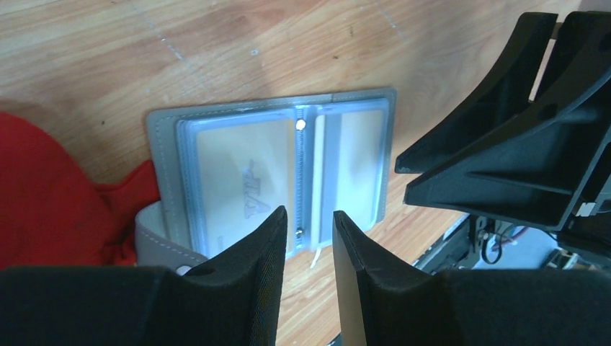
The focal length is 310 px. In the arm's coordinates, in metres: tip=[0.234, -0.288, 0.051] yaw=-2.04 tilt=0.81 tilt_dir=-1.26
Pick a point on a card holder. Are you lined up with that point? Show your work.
Card holder: pixel (291, 151)
Where the gripper would land, going straight down: (275, 193)
Gap right in the image ≈ 0.010 m
Gap up in the image ≈ 0.023 m
Image right, in the arm's axes = (cos(yaw), sin(yaw)) = (cos(-2.04), sin(-2.04)) = (-0.452, -0.892)
Image up, in the arm's axes = (-sin(yaw), cos(yaw)) = (0.892, -0.452)
Move = gap right · image right + gap up · image up = 0.010 · (-0.452, -0.892) + 0.023 · (0.892, -0.452) = (0.016, -0.019) m
New position = tip + move = (0.234, -0.288) + (0.016, -0.019) = (0.250, -0.307) m
Distance to move = √(0.016² + (-0.019)²) = 0.025 m
Lined up (within 0.02 m)? 0.025 ≥ 0.02, so no
